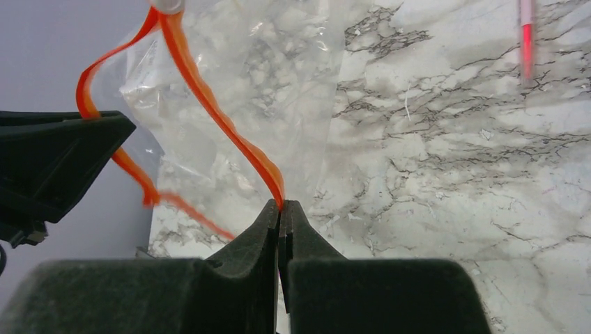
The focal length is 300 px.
How far from the camera would you say the thin red-pink pen near (526,42) is?
About 9.9 inches
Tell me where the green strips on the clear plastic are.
The strips on the clear plastic are orange, not green, and they run from the upper left down towards the gripper's fingers.
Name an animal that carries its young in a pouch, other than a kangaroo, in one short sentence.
A wombat carries its young in a pouch.
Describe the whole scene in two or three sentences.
A black gripper is at a pale surface with grey marble-like veining, with its fingers touching a clear plastic sheet or bag that has bright orange strips along it. A thin red-pink stick-like object, perhaps a pen, lies near the top right.
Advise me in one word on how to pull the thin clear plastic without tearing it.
Gently
Would you say pixel (490,212) or pixel (310,133) is farther from the camera?
Pixel (310,133)
